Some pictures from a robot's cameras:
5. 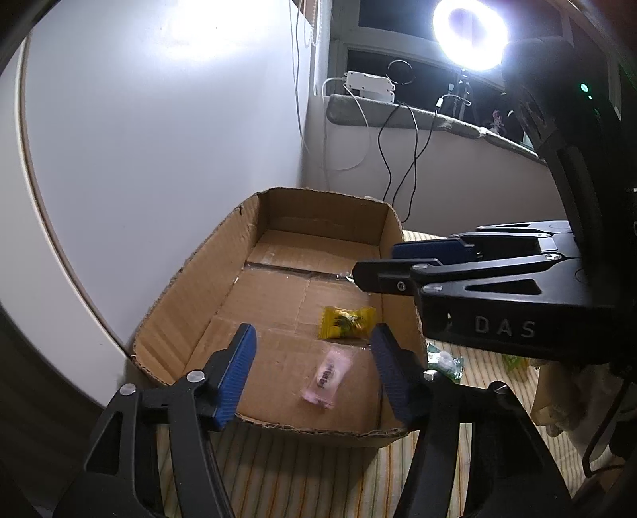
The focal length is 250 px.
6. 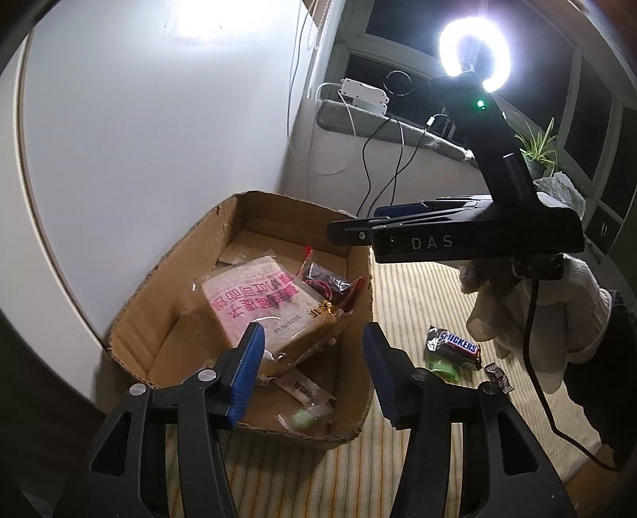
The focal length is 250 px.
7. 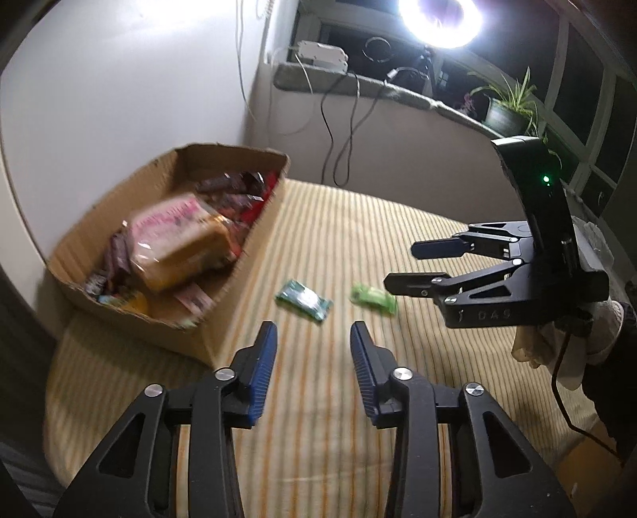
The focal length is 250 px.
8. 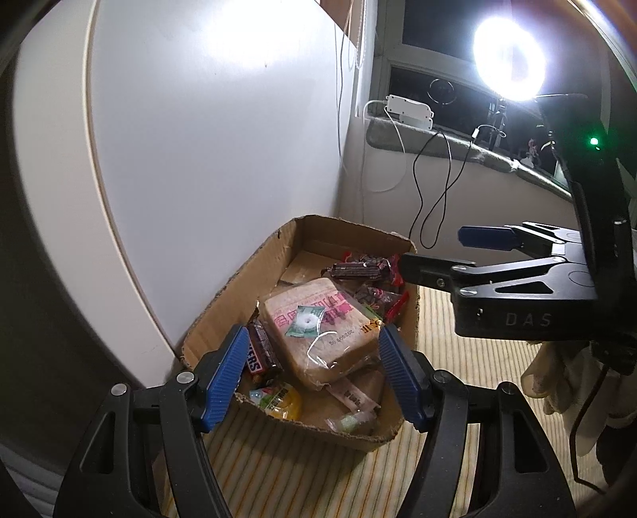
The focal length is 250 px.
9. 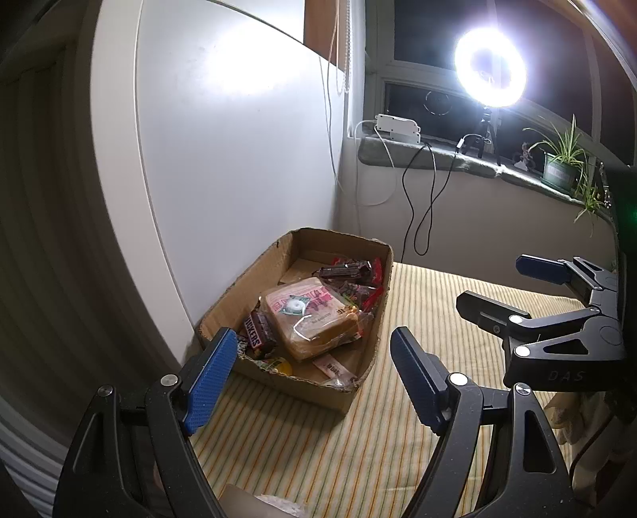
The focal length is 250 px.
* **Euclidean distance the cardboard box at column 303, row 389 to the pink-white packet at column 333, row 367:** 6.2 cm.
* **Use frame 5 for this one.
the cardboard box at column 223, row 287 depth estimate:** 22.6 cm.
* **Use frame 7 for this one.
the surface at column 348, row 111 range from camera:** 54.1 cm.
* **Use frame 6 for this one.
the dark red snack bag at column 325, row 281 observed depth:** 23.0 cm.
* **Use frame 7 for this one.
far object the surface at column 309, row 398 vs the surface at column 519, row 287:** The surface at column 309, row 398.
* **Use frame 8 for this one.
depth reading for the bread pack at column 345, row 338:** 19.2 cm.
